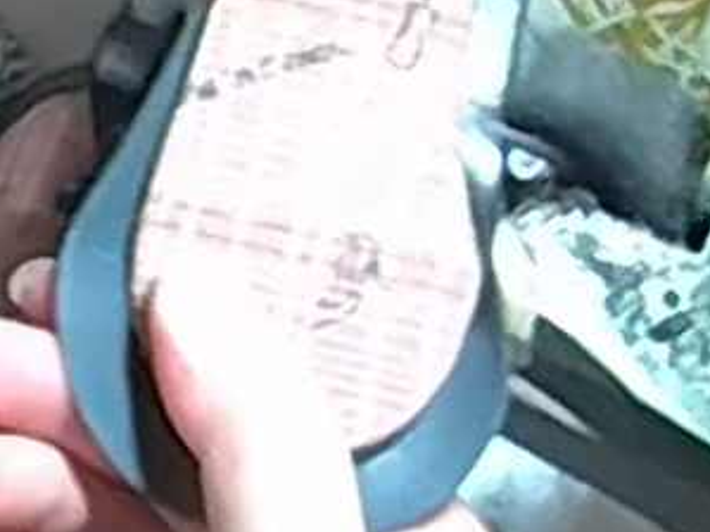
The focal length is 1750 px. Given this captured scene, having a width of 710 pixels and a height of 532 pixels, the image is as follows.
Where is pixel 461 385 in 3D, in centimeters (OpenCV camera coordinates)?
(1.6, 1.8, 27.4)

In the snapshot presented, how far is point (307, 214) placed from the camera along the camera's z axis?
27.6cm

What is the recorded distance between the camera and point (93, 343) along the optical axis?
10.46 inches

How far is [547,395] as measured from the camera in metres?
0.300

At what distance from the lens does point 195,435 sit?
253 millimetres

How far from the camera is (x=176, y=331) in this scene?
0.261m

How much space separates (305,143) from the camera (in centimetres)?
28.0

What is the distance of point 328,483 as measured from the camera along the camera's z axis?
0.844ft

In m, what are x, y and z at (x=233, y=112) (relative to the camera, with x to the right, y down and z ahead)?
(-0.019, -0.025, 0.280)

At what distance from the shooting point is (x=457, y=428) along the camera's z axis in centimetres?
27.3

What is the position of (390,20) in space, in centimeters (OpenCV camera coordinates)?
(0.6, -4.1, 29.1)

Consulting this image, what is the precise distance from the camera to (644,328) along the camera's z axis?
0.945ft
